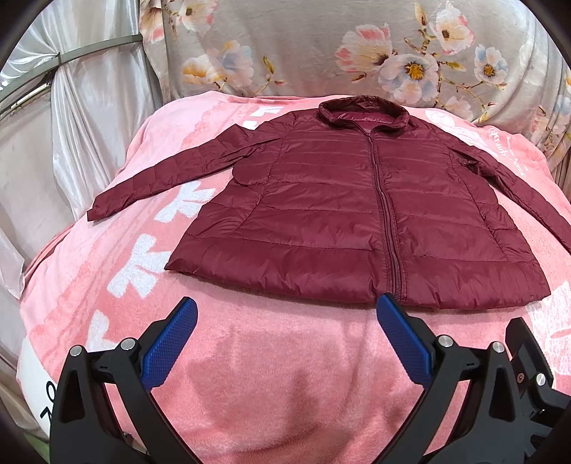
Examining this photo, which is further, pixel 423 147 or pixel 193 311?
pixel 423 147

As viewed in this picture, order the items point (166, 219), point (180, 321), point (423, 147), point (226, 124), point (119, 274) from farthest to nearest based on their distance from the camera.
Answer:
point (226, 124) > point (423, 147) > point (166, 219) > point (119, 274) > point (180, 321)

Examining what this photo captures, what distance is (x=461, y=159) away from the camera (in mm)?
348

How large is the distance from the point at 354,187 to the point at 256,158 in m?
0.204

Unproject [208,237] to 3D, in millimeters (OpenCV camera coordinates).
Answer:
(-93, 7, 255)

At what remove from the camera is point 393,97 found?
576 millimetres

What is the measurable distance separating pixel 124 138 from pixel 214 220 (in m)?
0.580

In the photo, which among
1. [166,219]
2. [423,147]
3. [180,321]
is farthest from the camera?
[423,147]

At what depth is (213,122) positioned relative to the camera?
563 mm

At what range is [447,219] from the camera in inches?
8.87

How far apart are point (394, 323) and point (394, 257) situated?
0.116 meters

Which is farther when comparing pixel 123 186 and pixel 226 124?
pixel 226 124

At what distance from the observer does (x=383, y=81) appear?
53.3 cm

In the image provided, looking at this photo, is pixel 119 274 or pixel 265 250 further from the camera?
pixel 119 274

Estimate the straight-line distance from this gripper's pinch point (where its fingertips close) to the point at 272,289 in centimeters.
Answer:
6.6

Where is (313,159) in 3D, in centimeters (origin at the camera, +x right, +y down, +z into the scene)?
(4.9, -12.5, 36.9)

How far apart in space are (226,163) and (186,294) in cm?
28.2

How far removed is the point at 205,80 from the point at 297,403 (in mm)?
889

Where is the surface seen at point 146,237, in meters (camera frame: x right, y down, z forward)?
(-0.220, 0.010, 0.300)

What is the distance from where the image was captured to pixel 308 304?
20.4cm

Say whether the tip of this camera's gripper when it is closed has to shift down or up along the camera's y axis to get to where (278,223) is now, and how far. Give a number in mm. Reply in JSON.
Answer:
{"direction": "up", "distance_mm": 44}

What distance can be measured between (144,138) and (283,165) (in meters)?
0.527

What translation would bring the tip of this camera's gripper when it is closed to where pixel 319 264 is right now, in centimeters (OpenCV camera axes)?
(3.1, -0.5, 6.3)

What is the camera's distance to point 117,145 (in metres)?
0.510

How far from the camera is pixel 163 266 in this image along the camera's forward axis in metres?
0.256

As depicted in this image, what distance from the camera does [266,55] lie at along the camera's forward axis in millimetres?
527

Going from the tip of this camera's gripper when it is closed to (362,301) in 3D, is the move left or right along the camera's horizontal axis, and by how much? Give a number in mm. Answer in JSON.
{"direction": "right", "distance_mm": 65}
